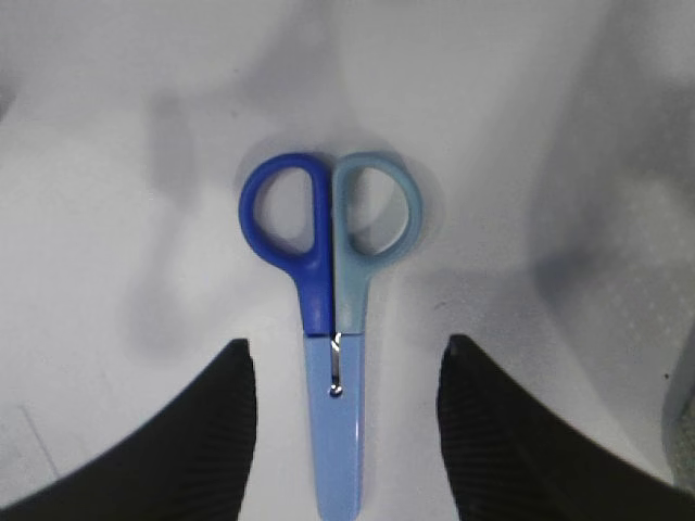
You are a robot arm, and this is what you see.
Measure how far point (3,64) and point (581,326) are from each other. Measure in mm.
Approximately 187 mm.
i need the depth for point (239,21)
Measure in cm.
Somewhere near 14.8 cm.
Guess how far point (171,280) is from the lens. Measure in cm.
Roughly 16.3 cm from the viewpoint.
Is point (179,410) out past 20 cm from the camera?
no
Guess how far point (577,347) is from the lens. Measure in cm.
17.1 cm from the camera.
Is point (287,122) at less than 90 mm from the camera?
no
